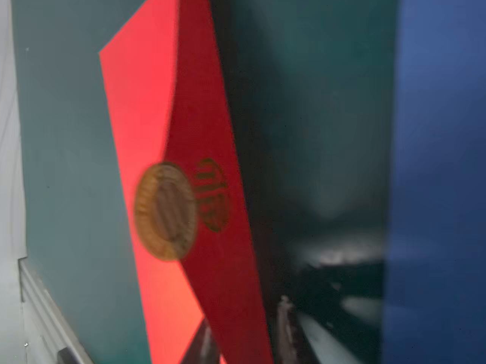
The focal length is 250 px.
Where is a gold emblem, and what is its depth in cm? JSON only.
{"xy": [212, 194], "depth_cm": 8.4}
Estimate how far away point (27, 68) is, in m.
0.30
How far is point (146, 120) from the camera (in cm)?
15.3
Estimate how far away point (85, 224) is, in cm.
23.0
